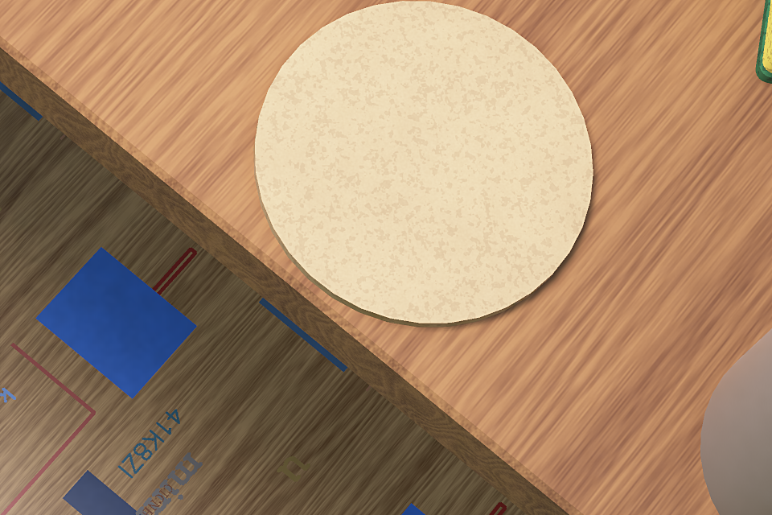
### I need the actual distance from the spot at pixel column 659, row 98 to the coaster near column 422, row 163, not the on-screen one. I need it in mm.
75 millimetres

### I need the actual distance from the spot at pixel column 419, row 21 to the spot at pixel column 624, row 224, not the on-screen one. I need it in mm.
82 millimetres

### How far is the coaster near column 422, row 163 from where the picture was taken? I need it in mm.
674 millimetres

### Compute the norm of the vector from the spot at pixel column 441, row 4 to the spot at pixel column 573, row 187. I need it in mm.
65 millimetres

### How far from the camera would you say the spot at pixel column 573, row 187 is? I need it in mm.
678 millimetres

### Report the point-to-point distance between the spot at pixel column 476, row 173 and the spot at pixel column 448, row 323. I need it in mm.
45 millimetres

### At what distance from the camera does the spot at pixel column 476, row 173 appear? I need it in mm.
675 millimetres

